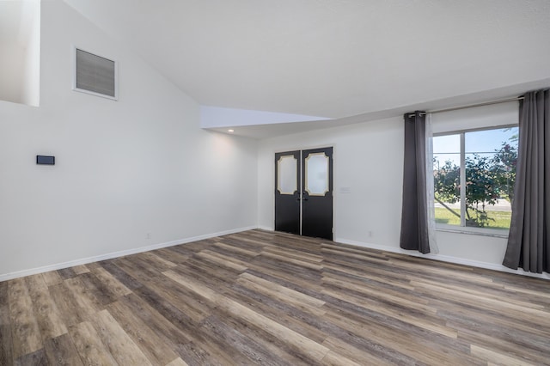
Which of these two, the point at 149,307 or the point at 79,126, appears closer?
the point at 149,307

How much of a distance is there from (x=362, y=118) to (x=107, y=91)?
4583mm

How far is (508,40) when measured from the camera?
86.4 inches

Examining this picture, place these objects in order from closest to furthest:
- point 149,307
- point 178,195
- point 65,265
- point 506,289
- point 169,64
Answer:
point 149,307
point 506,289
point 65,265
point 169,64
point 178,195

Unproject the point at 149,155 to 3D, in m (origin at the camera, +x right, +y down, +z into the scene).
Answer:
(-2.39, -0.51, 4.23)

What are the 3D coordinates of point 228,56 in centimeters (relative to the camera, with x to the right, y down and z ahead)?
(-68, -185, 324)

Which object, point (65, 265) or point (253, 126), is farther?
point (253, 126)

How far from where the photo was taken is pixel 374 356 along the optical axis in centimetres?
169

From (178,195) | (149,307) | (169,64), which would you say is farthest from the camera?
(178,195)

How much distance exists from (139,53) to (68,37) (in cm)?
95

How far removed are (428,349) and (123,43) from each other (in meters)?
5.76

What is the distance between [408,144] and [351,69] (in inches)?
76.1

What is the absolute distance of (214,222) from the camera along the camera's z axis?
17.5 feet

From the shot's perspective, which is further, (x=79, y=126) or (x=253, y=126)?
(x=253, y=126)

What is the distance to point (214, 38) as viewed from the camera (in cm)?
298

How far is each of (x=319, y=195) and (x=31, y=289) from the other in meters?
4.88

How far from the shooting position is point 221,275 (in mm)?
3107

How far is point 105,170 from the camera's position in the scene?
12.1 feet

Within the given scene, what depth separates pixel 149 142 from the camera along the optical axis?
423 cm

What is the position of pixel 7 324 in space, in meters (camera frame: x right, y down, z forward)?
(-2.43, 1.28, 2.02)

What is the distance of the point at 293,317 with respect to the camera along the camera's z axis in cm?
216

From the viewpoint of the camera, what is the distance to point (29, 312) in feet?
7.27

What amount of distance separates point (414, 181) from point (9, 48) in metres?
8.21
